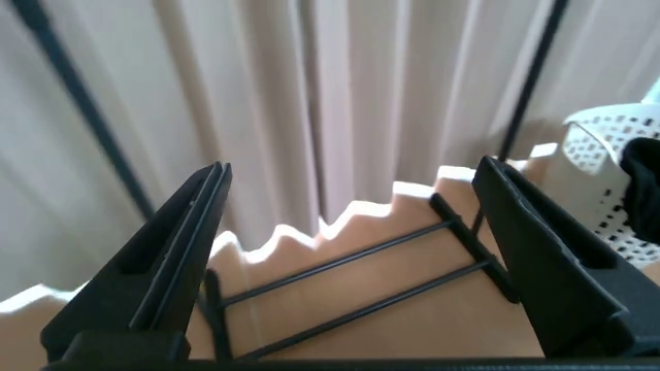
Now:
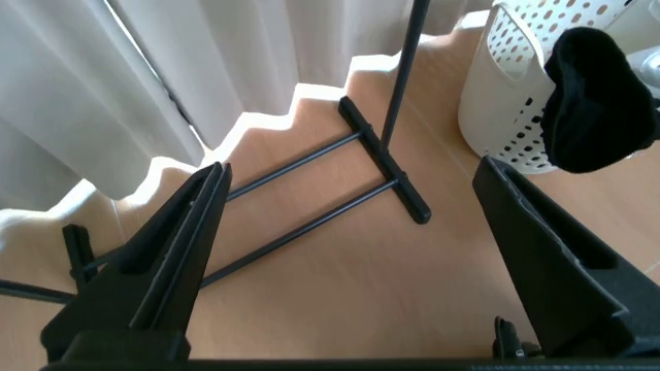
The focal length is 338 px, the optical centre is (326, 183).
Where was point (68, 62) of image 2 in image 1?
[262, 143]
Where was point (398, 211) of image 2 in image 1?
[490, 290]
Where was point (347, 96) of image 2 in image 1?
[437, 193]
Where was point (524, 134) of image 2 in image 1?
[607, 223]
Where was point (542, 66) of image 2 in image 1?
[617, 163]
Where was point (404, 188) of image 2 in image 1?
[495, 268]
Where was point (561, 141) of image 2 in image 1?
[645, 221]
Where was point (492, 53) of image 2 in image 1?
[571, 158]
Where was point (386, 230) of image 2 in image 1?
[480, 305]
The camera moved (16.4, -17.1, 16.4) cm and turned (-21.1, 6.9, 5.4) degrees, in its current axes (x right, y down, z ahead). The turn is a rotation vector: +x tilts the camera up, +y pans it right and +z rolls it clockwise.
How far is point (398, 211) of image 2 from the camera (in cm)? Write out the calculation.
In image 1: (490, 290)
Lens distortion: small
Corrected for the turn = (490, 290) rotated by (21.1, -6.9, -5.4) degrees = (440, 148)
Shift in y = 148 - 211 = -63 px
Pixels from centre = 148 - 183 = -35 px
Depth = (focal length * move down - pixels from centre * move ahead) / shift = (338 * (-17.1) - (-35) * 16.4) / (-63) = (-5779.8 - (-574)) / (-63) = -5205.8 / (-63) = 82.6 cm
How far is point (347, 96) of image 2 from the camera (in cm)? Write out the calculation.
In image 1: (437, 193)
Lens distortion: small
Corrected for the turn = (437, 193) rotated by (21.1, -6.9, -5.4) degrees = (393, 57)
Shift in x = 393 - 347 = 46 px
Pixels from centre = 393 - 326 = 67 px
Depth = (focal length * move right - pixels from centre * move ahead) / shift = (338 * 16.4 - 67 * 16.4) / 46 = (5543.2 - 1098.8) / 46 = 4444.4 / 46 = 96.6 cm
